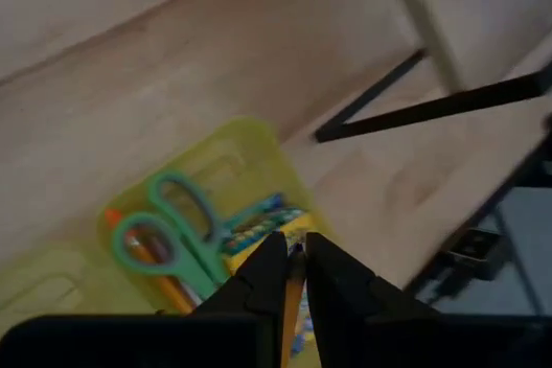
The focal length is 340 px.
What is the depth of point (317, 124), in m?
0.310
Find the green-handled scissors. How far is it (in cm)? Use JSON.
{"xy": [194, 265], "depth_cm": 24.7}
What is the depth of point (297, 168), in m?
0.302
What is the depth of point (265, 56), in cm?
28.7
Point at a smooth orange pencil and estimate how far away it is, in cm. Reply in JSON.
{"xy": [169, 285], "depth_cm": 24.3}
